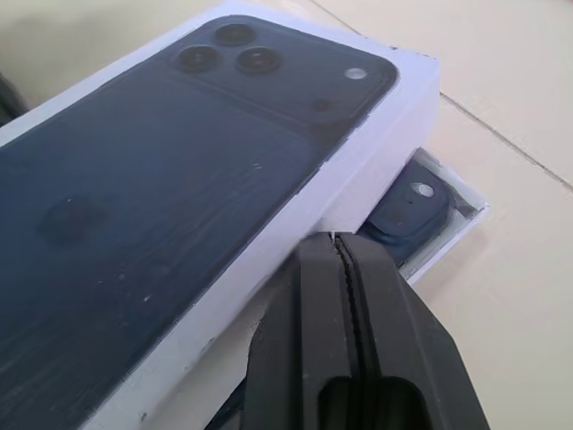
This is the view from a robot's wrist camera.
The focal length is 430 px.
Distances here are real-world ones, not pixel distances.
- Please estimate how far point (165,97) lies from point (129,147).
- 0.9 inches
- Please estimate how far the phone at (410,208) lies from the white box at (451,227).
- 0.8 inches
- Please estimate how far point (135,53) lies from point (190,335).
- 4.3 inches
